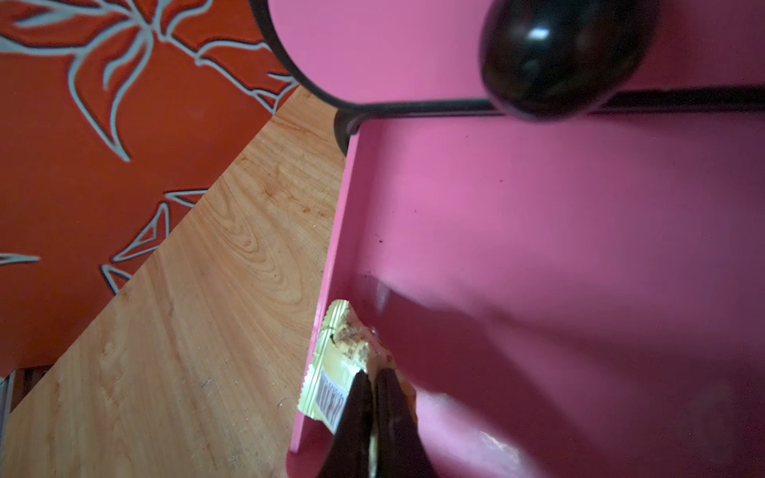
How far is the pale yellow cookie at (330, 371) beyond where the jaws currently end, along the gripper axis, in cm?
1.0 centimeters.
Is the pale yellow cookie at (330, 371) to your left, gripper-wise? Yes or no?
Yes.
